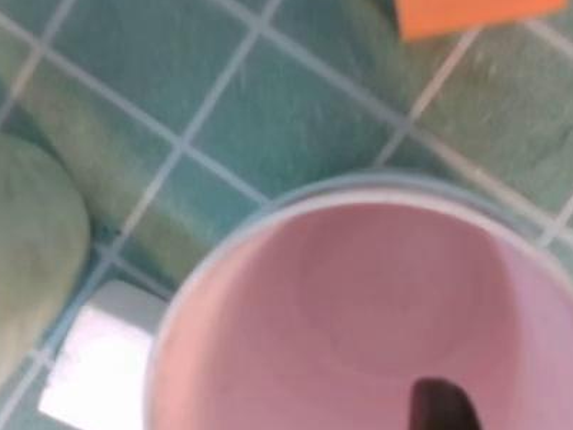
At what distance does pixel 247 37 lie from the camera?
235 mm

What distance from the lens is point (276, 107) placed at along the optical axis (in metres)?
0.238

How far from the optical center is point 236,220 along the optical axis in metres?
0.249

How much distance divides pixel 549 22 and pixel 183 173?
0.352 feet

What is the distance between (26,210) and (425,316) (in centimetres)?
10.9

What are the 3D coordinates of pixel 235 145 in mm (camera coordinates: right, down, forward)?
(-15, -20, 243)

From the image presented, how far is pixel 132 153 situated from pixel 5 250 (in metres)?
0.066

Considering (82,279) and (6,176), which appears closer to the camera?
(6,176)

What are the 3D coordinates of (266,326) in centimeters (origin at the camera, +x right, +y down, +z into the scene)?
(-0.5, 2.8, 21.7)

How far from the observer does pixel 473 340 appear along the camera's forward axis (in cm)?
23.3

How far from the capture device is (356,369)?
241 mm

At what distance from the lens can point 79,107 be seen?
0.805ft

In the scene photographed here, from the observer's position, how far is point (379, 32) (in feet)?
0.760

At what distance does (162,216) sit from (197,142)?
25mm

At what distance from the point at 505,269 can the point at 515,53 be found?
5.7cm

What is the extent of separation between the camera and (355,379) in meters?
0.235

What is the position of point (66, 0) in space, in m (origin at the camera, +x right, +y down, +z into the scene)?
(-0.061, -0.060, 0.238)

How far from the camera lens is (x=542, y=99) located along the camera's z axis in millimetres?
232

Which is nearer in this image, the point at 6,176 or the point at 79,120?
the point at 6,176

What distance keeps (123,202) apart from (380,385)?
0.090m
